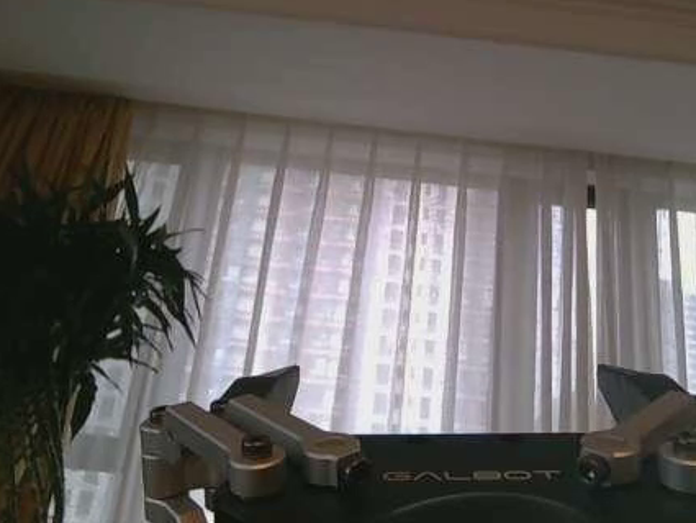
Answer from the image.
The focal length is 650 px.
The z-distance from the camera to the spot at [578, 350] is 2.46 metres.
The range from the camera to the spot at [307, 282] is 2.55 metres.
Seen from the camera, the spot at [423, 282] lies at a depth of 2.54 metres.
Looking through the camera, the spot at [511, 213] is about 2.62 metres away.
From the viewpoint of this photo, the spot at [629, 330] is 2.49 metres away.
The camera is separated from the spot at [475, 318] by 2.49 metres.
